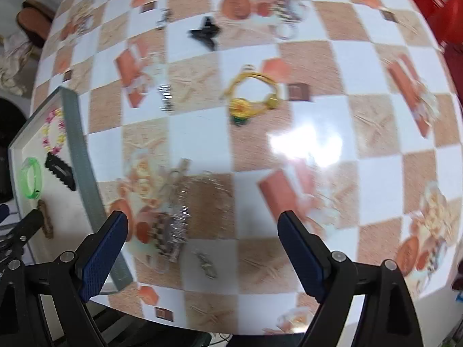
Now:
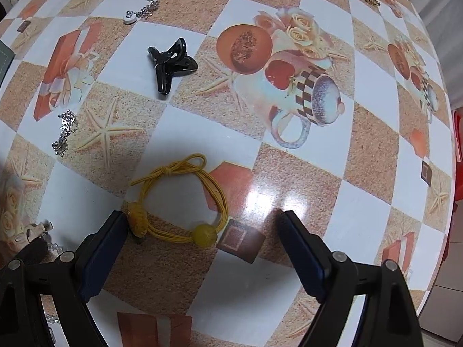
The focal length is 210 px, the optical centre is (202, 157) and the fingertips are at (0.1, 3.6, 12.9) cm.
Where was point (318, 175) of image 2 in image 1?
[313, 44]
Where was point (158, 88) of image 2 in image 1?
[208, 46]
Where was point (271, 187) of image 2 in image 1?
[294, 60]
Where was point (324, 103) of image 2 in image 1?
[295, 11]
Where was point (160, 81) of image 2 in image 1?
[209, 41]
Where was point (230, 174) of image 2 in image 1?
[271, 64]
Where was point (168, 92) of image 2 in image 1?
[214, 46]
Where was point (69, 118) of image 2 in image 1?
[164, 89]
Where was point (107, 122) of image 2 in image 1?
[191, 77]
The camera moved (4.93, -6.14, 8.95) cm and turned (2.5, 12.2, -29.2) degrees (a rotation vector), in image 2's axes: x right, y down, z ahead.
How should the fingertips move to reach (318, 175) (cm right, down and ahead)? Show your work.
In image 1: (313, 44)
Lens distortion: too large to triangulate
Estimated depth ≈ 12.0 cm
Right of the camera ≈ 7.5 cm
Down from the camera ≈ 1.2 cm
From the fingertips = (right, down, depth) − fingertips = (7.5, 1.2, 12.0) − (0.1, 3.6, 12.9) = (7.4, -2.4, -0.9) cm
Between the fingers? no
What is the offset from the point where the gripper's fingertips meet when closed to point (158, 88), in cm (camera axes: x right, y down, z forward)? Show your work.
In image 1: (208, 46)
Lens distortion: too large to triangulate
Estimated depth ≈ 11.8 cm
Right of the camera ≈ -2.6 cm
Down from the camera ≈ -4.1 cm
From the fingertips = (right, down, depth) − fingertips = (-2.6, -4.1, 11.8) − (0.1, 3.6, 12.9) = (-2.7, -7.7, -1.1) cm
Between the fingers? no
